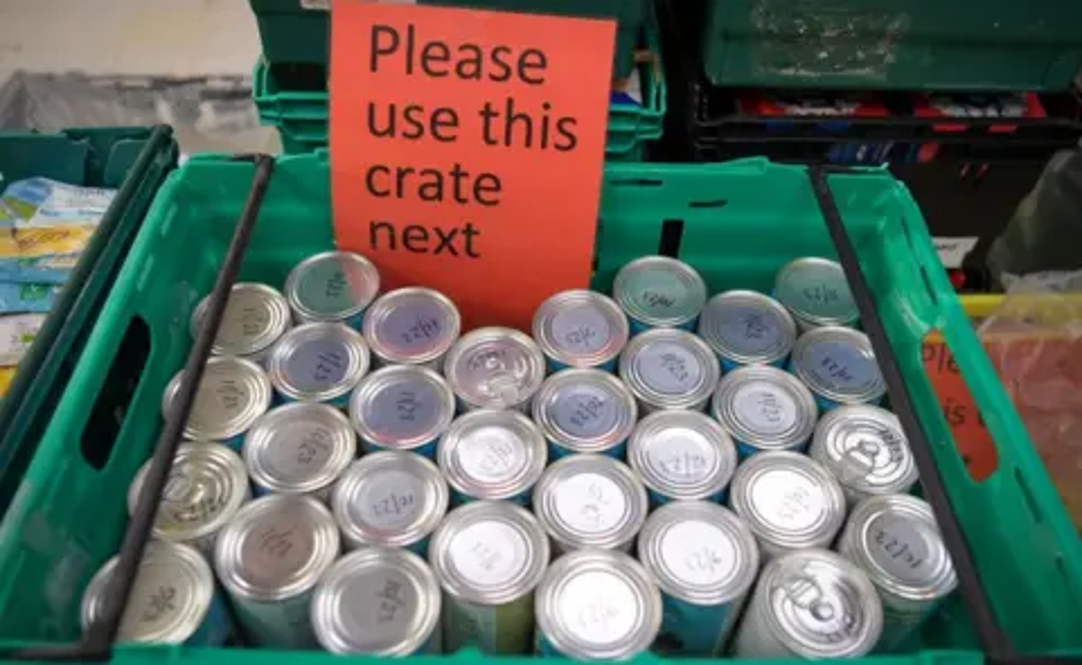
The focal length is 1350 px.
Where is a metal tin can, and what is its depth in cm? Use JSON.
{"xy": [900, 560], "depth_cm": 81.8}
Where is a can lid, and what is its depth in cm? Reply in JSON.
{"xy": [156, 596], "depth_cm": 78.0}
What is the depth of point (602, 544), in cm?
82.0
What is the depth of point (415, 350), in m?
0.928
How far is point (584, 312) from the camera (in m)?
0.963
